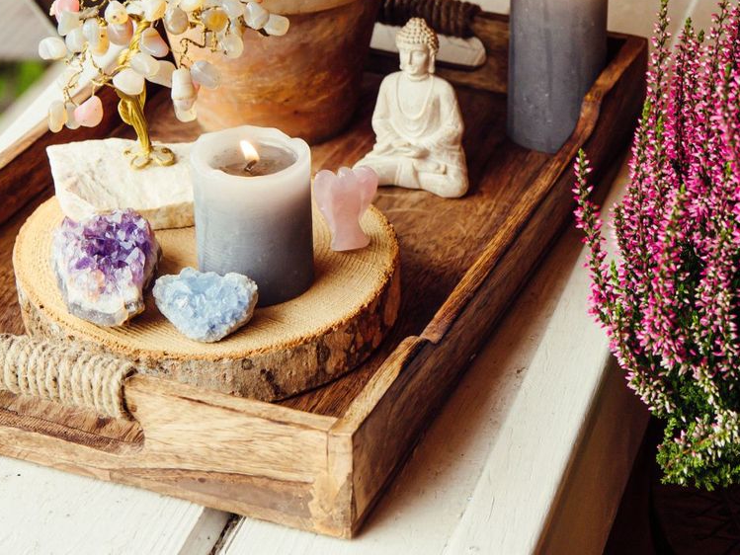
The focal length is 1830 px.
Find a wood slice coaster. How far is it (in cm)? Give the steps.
Location: (248, 351)
Opposite edges: (21, 301), (392, 324)
Span in pixels = √((392 - 21)² + (324 - 301)²) = 372 px
Real span ≈ 18.6 cm
Distance from the camera = focal length · real span / span in pixels = 1830 · 18.6 / 372 = 91.5 cm
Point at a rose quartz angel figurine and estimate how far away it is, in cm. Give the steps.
Location: (346, 203)
Opposite edges: (344, 168), (347, 250)
Span in pixels = √((347 - 344)² + (250 - 168)²) = 82 px
Real span ≈ 4.3 cm
Distance from the camera = focal length · real span / span in pixels = 1830 · 4.3 / 82 = 96.0 cm
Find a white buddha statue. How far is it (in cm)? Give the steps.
Location: (418, 121)
Opposite edges: (410, 20), (425, 190)
Span in pixels = √((425 - 410)² + (190 - 20)²) = 171 px
Real span ≈ 9.9 cm
Distance from the camera = focal length · real span / span in pixels = 1830 · 9.9 / 171 = 105.9 cm
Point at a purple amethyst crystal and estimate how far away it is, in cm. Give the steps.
Location: (105, 266)
Opposite edges: (95, 322), (114, 212)
Span in pixels = √((114 - 95)² + (322 - 212)²) = 112 px
Real span ≈ 5.5 cm
Distance from the camera = focal length · real span / span in pixels = 1830 · 5.5 / 112 = 89.9 cm
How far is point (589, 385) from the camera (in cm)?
94.0
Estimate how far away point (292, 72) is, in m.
1.068
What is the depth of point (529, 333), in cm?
98.1
